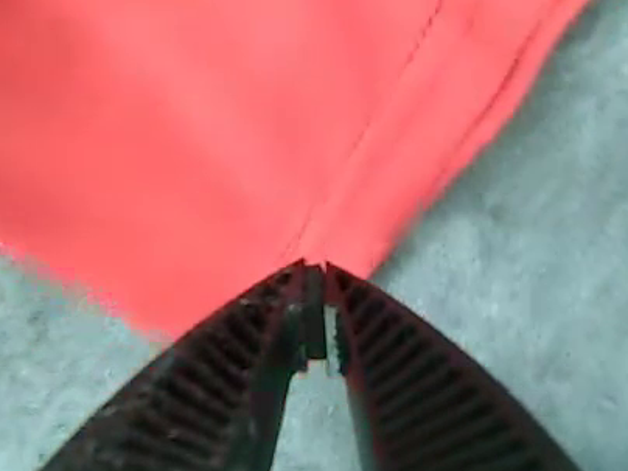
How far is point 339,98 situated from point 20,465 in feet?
0.437

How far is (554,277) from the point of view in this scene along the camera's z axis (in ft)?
0.595

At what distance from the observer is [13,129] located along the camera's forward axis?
162mm

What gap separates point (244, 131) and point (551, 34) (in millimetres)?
72

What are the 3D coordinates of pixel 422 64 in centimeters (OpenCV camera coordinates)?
(2.4, -3.9, 15.7)

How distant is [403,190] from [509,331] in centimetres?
5.3

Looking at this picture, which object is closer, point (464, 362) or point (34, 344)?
point (464, 362)

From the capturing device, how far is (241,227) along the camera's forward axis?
0.173 metres

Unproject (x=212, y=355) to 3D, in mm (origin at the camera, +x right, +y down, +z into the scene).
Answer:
(-15, 18, 107)

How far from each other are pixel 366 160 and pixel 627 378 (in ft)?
0.325

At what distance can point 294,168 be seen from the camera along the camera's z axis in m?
0.166

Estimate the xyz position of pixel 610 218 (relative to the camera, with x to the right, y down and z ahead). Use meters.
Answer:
(0.074, -0.004, 0.175)

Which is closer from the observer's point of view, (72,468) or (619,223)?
(72,468)

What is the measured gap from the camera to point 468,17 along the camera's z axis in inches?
6.04

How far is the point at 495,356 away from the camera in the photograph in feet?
0.627

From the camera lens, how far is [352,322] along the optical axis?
119 mm

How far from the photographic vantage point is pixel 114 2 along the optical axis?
151 millimetres

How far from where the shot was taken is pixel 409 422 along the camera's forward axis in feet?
0.314

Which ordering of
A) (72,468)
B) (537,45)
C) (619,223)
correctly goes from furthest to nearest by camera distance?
(619,223) > (537,45) > (72,468)

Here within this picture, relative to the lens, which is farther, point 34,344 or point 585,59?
point 34,344

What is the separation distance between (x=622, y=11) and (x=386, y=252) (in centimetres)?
7.7

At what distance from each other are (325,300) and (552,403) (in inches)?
3.96

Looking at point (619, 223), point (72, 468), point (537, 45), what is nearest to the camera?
point (72, 468)
